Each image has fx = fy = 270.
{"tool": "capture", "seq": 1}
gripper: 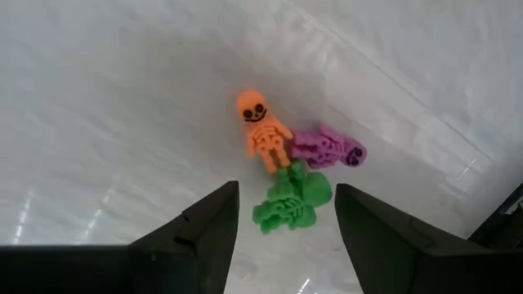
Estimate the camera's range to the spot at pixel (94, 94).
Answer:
I'd say 9.3 cm.
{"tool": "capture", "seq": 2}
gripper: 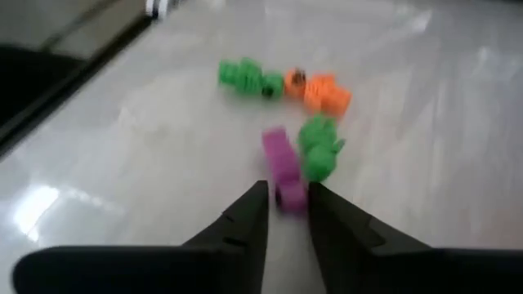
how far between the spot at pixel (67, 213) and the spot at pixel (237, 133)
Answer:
It's about 8.5 cm.
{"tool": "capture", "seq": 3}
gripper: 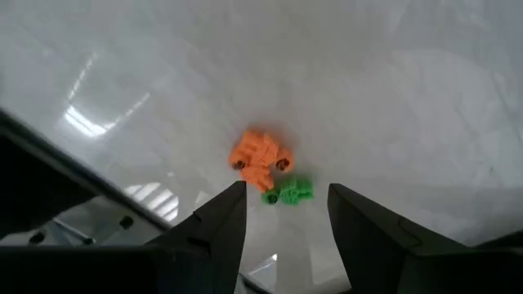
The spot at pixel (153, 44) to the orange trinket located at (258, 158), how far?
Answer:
They're about 8.1 cm apart.
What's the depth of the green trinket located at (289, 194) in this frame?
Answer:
16.6 cm, roughly.
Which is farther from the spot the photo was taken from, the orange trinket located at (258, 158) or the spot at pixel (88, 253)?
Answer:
My answer is the orange trinket located at (258, 158).
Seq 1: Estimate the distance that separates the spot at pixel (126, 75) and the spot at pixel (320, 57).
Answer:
7.2 cm or so.
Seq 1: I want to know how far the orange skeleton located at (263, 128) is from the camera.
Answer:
It's about 10.3 cm away.
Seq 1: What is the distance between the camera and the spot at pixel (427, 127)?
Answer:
It's about 12.4 cm away.
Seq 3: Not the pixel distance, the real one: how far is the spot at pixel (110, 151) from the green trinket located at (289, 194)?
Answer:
Approximately 11.4 cm.
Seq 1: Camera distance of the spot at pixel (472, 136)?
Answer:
Roughly 13.2 cm from the viewpoint.
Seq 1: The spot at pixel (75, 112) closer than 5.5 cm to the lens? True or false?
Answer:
False
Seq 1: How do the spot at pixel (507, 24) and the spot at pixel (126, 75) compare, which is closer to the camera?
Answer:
The spot at pixel (126, 75).
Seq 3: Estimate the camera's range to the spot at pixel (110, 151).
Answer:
About 16.3 cm.
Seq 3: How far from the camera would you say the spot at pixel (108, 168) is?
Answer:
Estimated at 17.0 cm.
